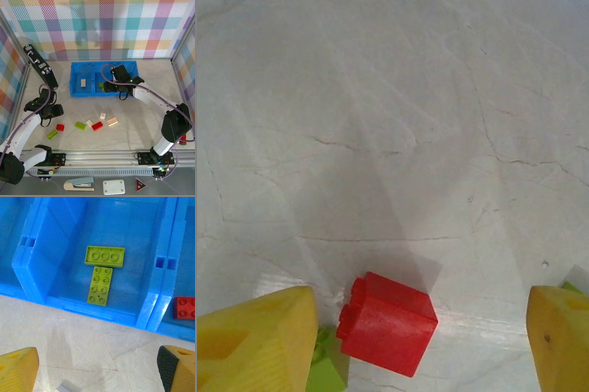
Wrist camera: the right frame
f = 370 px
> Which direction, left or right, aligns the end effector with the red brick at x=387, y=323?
Left
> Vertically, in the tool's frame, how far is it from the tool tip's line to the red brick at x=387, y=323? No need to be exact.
7 cm down
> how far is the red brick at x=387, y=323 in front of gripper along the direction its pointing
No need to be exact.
About 6 cm
